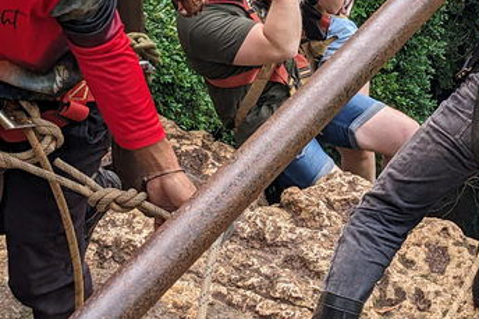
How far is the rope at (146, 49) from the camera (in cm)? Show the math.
Edge pixels: (133, 32), (155, 66)
True span: about 10.6 cm
Span in the image = sqrt((155 - 133)^2 + (66 - 32)^2) = 40 px
Focal length: about 1510 px
Distance from the camera = focal length * true span / span in the image = 1510 * 10.6 / 40 = 400.1 cm
